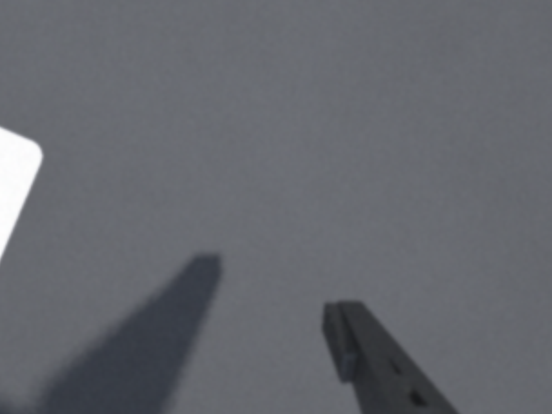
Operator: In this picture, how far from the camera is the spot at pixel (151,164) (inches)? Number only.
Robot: 7.6
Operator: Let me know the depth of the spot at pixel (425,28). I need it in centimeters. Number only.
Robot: 20.6
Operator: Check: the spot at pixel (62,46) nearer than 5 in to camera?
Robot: No.
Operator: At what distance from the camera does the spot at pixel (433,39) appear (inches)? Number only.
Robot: 8.2
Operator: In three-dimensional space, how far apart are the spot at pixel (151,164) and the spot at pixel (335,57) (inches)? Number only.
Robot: 1.9
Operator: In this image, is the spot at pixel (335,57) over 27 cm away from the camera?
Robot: No.
